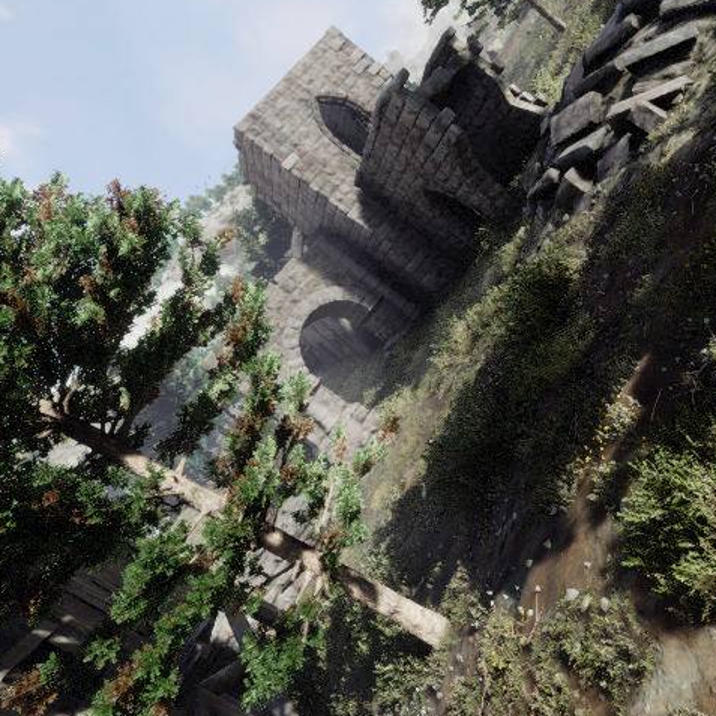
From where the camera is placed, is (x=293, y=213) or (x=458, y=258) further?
(x=293, y=213)

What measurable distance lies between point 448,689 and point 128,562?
7.51 metres

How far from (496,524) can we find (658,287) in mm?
3777

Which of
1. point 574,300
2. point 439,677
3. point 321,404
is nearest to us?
point 439,677

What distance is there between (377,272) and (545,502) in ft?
51.0

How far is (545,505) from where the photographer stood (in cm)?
546

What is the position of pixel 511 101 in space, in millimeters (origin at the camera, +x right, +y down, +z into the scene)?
(4727, -7940, 13795)

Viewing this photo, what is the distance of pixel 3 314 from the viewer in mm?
3902

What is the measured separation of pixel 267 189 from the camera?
2021 cm

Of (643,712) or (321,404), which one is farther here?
(321,404)

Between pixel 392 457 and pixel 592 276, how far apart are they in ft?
27.8

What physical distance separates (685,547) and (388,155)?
537 inches

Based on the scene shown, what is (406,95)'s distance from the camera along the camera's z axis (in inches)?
465

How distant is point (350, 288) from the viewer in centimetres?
1956

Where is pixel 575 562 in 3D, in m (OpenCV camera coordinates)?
(2.04, 1.88, 4.48)

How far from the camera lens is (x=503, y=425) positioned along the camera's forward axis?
25.4 ft

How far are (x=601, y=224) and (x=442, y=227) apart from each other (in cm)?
904

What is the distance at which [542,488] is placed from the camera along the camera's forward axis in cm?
560

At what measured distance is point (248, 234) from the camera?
55.6 m

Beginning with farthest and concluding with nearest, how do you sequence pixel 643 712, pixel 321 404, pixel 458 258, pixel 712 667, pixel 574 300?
pixel 321 404 > pixel 458 258 > pixel 574 300 > pixel 643 712 > pixel 712 667

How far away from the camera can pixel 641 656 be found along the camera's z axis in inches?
136

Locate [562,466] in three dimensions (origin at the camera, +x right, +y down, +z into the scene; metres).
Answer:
(2.35, 1.21, 5.42)

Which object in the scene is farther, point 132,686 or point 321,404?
point 321,404
